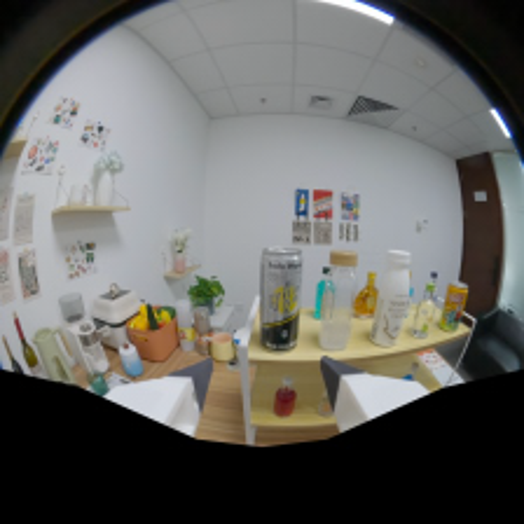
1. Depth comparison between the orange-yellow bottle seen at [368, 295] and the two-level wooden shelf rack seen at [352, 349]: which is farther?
Of the orange-yellow bottle seen at [368, 295] and the two-level wooden shelf rack seen at [352, 349], the one with the larger depth is the orange-yellow bottle.
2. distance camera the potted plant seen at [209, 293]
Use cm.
The z-distance from the camera to the potted plant seen at [209, 293] is 143.2cm.
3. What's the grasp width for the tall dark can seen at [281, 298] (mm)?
Measured across, the tall dark can seen at [281, 298] comes to 48mm.
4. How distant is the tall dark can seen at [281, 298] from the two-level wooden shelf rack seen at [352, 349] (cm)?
The Euclidean distance from the two-level wooden shelf rack seen at [352, 349] to the tall dark can seen at [281, 298] measures 14.0cm.
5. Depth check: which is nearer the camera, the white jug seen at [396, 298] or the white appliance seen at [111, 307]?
For the white jug seen at [396, 298] versus the white appliance seen at [111, 307], closer to the camera is the white jug.
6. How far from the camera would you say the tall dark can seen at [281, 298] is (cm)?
The range from the camera to the tall dark can seen at [281, 298] is 25.1cm.
